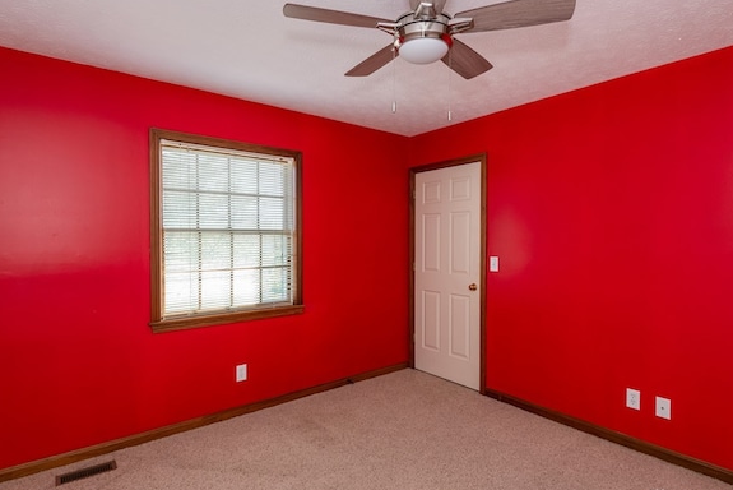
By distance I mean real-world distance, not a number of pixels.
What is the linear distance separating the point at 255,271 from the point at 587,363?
100 inches

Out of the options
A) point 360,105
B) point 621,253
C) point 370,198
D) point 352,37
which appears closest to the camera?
point 352,37

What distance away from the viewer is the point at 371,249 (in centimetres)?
411

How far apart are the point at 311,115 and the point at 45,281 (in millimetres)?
2225

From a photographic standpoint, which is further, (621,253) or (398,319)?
(398,319)

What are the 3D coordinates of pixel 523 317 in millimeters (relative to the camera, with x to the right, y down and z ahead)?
(1251, 574, 3416)

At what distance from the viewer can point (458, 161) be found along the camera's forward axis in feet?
12.7

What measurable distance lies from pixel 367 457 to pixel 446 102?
2.56 m

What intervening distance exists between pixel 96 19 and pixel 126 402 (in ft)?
7.33

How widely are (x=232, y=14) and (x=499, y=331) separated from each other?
9.66 ft

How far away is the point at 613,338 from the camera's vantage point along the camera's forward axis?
9.40 ft

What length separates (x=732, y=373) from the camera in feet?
7.75

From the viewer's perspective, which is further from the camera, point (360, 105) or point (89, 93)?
point (360, 105)

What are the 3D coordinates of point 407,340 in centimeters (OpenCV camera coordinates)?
(42, 98, 442)

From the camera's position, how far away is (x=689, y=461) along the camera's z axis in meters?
2.49

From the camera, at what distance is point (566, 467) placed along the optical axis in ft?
8.27

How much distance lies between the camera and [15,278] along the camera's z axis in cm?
247

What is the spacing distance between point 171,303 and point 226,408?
90 cm

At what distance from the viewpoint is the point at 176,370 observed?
9.92ft

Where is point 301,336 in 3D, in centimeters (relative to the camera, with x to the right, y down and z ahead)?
(-55, 77, 364)

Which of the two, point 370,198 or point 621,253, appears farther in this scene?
point 370,198

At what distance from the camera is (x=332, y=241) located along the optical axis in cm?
383

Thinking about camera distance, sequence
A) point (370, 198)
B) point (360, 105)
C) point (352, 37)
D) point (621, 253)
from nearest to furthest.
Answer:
point (352, 37) < point (621, 253) < point (360, 105) < point (370, 198)
